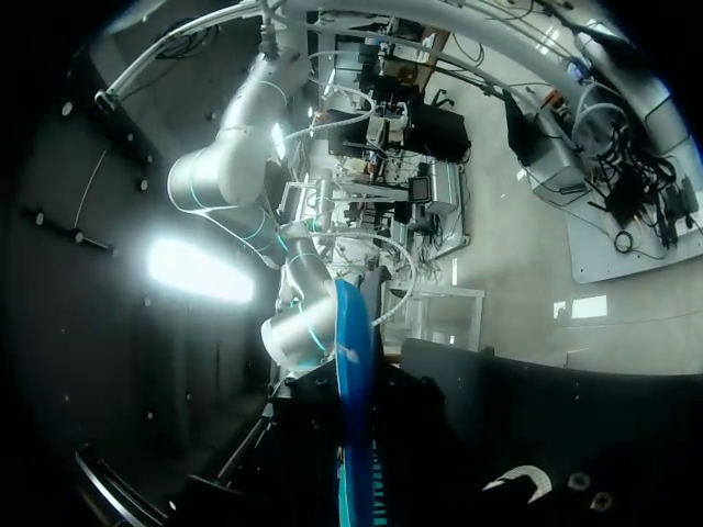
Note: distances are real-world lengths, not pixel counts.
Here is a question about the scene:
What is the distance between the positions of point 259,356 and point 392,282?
3768 millimetres

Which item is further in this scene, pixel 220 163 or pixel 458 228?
pixel 458 228

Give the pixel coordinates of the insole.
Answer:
[354,406]

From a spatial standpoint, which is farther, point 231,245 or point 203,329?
point 231,245

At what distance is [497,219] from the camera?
4.138ft

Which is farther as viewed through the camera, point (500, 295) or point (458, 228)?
point (458, 228)

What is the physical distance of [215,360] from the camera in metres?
2.60

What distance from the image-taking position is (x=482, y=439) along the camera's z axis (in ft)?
0.73

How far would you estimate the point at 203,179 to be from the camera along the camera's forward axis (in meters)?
0.29

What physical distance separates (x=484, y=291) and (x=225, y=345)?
3.32m

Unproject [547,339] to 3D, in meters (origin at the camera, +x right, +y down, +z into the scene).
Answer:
(0.850, 0.319, 0.746)

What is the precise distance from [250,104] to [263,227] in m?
0.28

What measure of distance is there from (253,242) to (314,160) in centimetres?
467.6

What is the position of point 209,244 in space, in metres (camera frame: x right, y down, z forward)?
(-1.785, -0.293, 2.382)

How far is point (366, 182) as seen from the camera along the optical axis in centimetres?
183.1

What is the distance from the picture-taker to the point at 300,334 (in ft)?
1.24

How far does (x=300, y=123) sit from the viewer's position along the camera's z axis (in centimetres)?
402.2

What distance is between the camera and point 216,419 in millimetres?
2367
